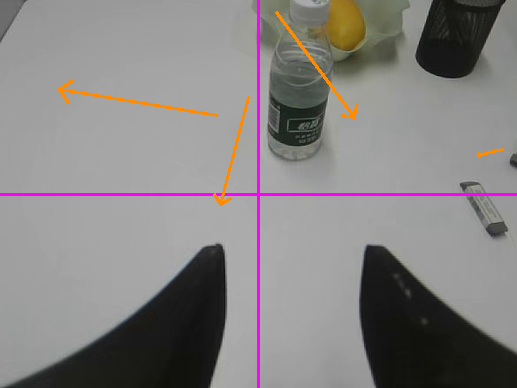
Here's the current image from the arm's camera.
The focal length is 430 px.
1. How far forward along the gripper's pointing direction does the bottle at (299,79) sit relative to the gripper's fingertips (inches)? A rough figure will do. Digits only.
11
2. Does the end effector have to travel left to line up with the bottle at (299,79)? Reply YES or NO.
NO
